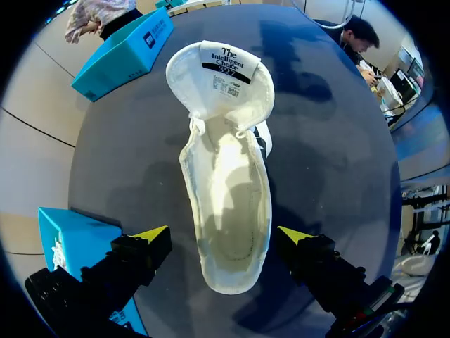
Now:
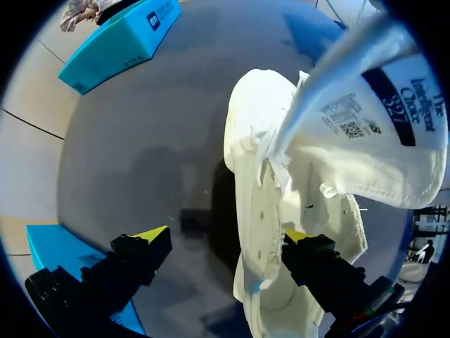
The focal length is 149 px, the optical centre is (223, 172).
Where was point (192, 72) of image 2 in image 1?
hidden
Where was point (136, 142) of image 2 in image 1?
[138, 134]
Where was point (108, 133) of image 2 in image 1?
[117, 130]
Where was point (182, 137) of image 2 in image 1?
[170, 128]
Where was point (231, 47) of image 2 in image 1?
hidden
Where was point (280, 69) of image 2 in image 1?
hidden
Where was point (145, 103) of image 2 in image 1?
[145, 106]
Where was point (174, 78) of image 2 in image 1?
[165, 87]
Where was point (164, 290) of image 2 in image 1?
hidden
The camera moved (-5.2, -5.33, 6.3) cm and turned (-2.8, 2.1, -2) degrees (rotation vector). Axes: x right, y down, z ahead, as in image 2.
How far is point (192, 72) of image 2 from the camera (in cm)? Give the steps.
Same point in image 1: hidden, so can't triangulate
Estimated depth ≈ 20.8 cm
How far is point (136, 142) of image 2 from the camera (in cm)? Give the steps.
Same point in image 1: (138, 134)
Lens distortion: too large to triangulate
Estimated depth ≈ 19.7 cm
